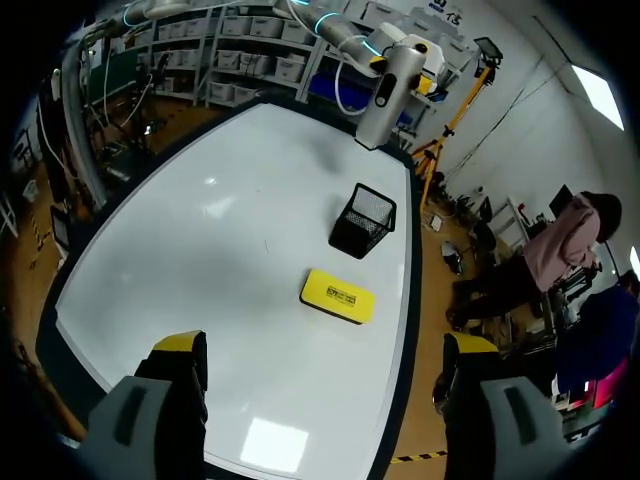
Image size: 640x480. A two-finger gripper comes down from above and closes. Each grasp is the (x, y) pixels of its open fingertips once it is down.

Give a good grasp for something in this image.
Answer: [[339, 211], [386, 241]]

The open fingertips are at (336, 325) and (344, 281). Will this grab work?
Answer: Yes

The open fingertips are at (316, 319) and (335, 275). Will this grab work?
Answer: Yes

